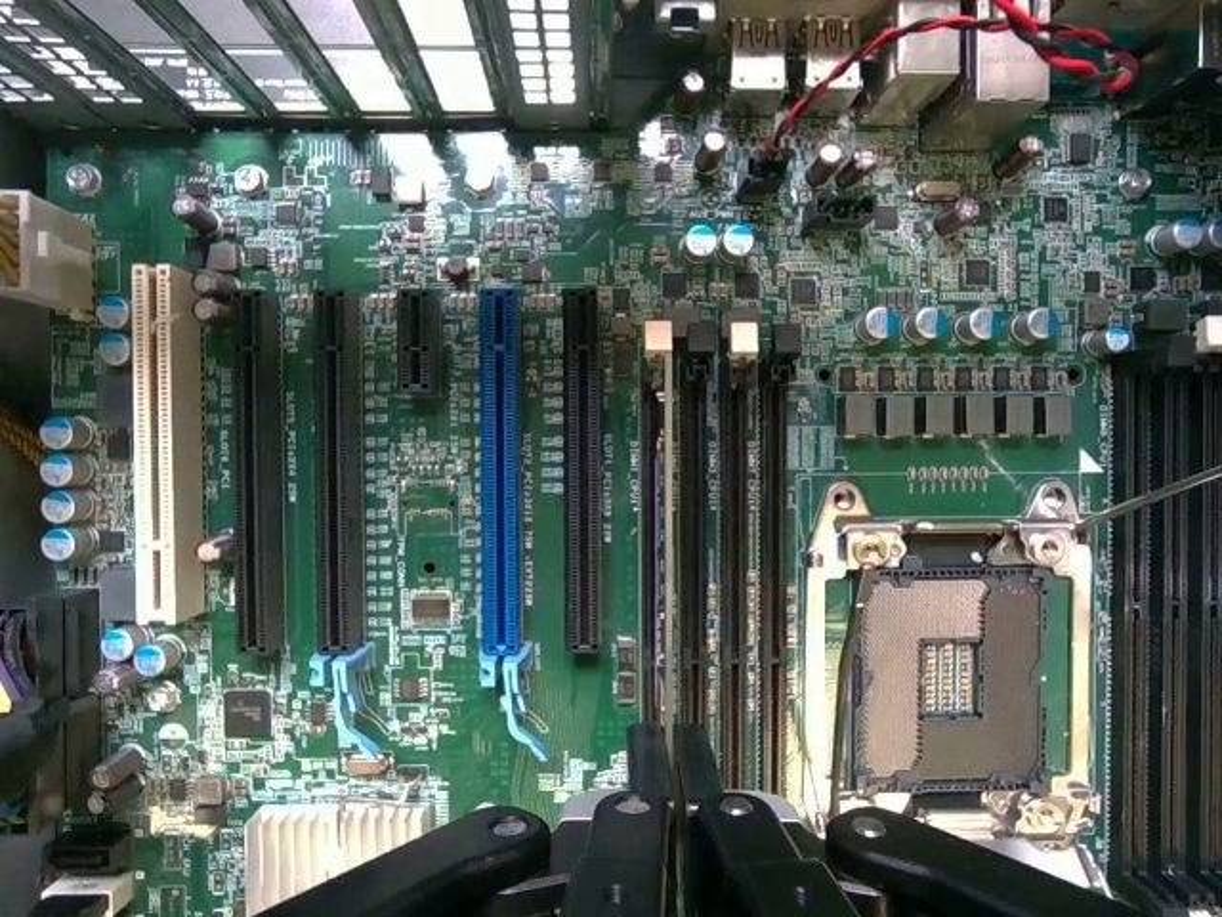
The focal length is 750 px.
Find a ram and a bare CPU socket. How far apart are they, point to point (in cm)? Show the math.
Ram: at (661, 535), depth ≈ 19.3 cm
Bare CPU socket: at (946, 669), depth ≈ 19.6 cm
Difference across the image ≈ 8.3 cm
Depth difference = 19.6 - 19.3 = 0.3 cm
Distance = √(difference across the image² + depth difference²) = √(8.3² + 0.3²) = 8.3 cm
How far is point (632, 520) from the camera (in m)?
0.20
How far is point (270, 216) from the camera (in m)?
0.19
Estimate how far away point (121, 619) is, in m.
0.19
